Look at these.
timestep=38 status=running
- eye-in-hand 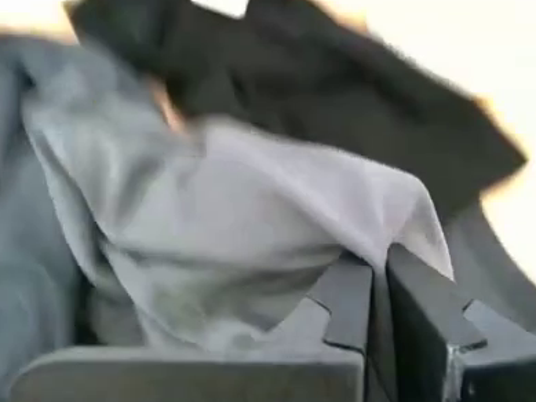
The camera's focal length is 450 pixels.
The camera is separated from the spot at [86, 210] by eighteen centimetres.
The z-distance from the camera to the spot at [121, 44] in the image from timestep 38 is twenty-eight centimetres.
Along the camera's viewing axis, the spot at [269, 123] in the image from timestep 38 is twenty-six centimetres out.
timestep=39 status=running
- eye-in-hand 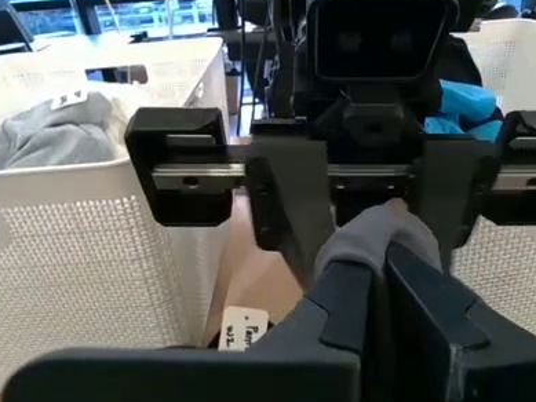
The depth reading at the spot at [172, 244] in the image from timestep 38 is fourteen centimetres.
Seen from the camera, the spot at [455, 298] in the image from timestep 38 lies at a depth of seven centimetres.
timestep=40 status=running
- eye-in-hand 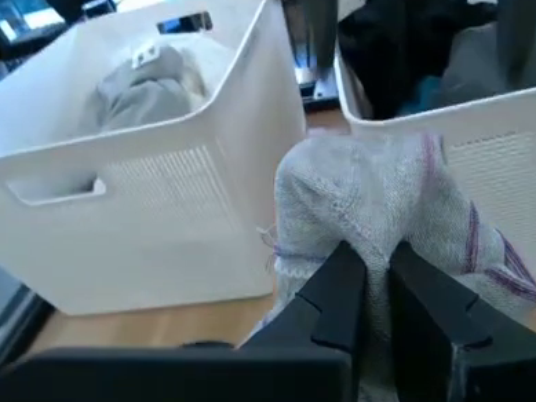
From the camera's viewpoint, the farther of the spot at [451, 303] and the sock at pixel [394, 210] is the sock at pixel [394, 210].
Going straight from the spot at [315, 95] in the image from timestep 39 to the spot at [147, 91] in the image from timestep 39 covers forty-eight centimetres.
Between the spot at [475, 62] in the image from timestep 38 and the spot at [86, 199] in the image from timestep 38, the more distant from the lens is the spot at [475, 62] in the image from timestep 38.
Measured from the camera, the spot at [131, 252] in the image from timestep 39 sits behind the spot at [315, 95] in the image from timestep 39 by fourteen centimetres.
